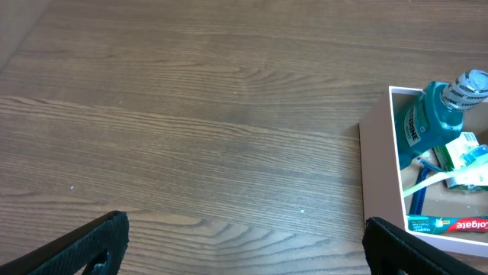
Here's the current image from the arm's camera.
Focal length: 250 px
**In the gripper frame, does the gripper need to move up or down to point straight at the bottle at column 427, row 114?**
In the tool frame, pointing straight at the bottle at column 427, row 114 requires the gripper to move down.

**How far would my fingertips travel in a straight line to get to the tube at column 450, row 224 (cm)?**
Estimated at 36.1 centimeters.

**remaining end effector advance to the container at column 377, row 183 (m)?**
It's 0.192 meters.

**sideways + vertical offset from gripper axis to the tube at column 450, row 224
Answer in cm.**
To center the tube at column 450, row 224 on the tool axis, the gripper moves 27.0 centimeters to the right and 17.1 centimeters down.

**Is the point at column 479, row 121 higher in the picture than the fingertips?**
Yes.

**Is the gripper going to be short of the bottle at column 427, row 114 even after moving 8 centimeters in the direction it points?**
yes

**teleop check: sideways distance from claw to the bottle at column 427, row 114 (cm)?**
Something like 21.1 centimeters to the right.

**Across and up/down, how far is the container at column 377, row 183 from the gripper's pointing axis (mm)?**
It's 174 millimeters to the right and 123 millimeters down in the gripper's frame.

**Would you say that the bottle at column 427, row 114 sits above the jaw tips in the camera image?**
Yes.

